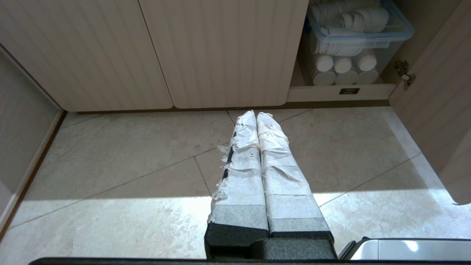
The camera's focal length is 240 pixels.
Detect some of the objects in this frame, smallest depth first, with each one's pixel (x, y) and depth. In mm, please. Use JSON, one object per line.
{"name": "beige wooden cabinet", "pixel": [88, 55], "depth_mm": 707}
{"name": "beige wooden cabinet", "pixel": [211, 53], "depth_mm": 717}
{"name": "clear plastic storage box", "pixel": [360, 31], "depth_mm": 817}
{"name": "white plastic bottle", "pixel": [366, 60], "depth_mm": 835}
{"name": "white plastic bottle", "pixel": [323, 62], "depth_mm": 839}
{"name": "white plastic bottle", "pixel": [342, 64], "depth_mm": 849}

